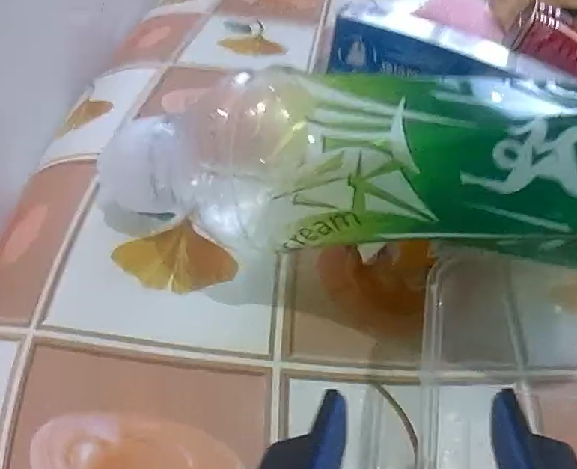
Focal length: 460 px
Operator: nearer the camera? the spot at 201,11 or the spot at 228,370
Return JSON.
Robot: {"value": "spot at 228,370"}
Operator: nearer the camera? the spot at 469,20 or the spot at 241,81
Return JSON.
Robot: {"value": "spot at 241,81"}
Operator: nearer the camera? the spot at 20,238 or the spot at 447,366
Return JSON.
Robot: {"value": "spot at 447,366"}
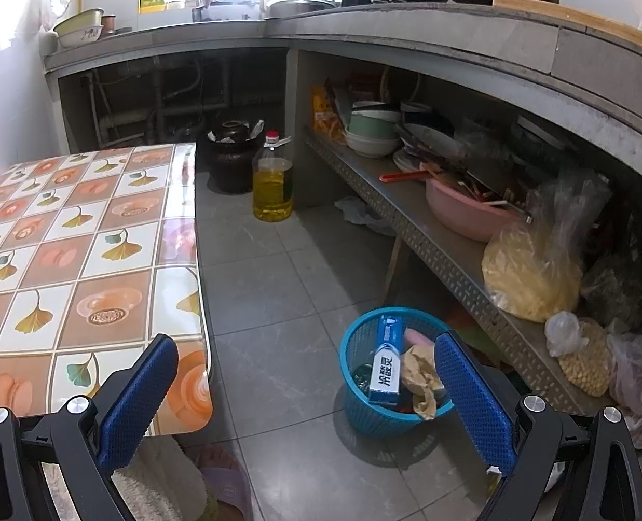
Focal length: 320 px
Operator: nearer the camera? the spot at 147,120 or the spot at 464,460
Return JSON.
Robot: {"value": "spot at 464,460"}
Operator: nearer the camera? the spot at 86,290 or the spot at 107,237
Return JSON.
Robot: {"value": "spot at 86,290"}
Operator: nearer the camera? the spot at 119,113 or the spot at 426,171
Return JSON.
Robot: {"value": "spot at 426,171"}
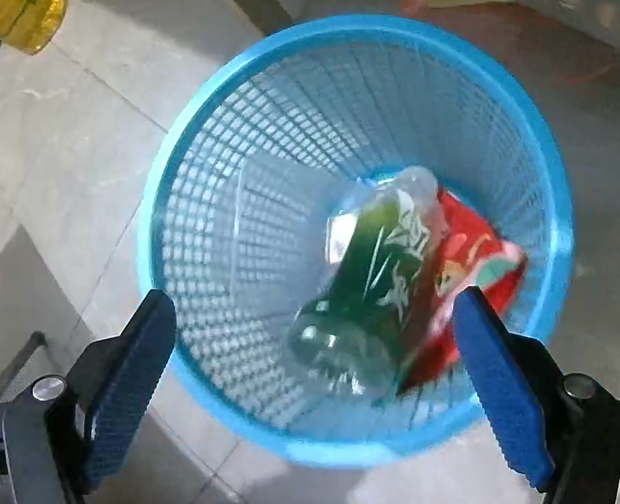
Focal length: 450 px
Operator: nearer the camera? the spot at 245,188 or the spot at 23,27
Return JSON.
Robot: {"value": "spot at 245,188"}
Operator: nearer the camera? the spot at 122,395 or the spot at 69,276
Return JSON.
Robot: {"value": "spot at 122,395"}
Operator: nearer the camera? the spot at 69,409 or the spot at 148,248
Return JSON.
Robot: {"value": "spot at 69,409"}
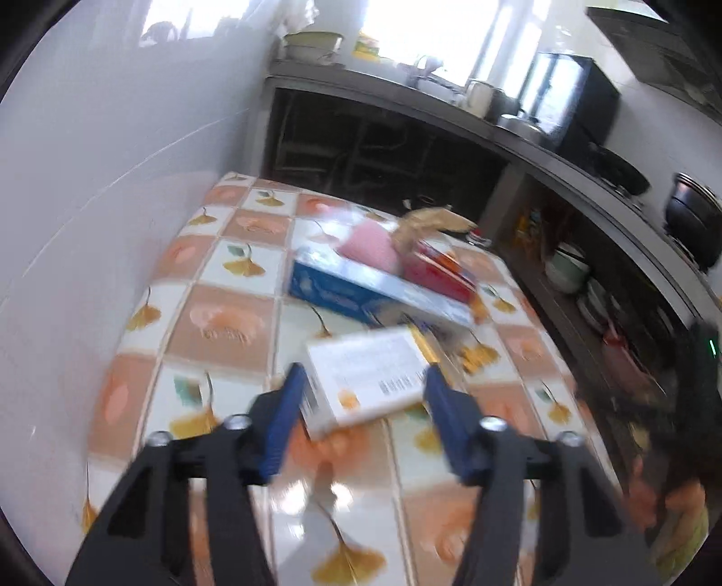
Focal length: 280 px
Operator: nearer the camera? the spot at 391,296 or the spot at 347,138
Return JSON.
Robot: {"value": "spot at 391,296"}
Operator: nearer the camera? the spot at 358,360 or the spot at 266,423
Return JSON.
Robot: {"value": "spot at 266,423"}
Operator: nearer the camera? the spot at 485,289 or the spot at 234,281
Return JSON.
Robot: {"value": "spot at 234,281"}
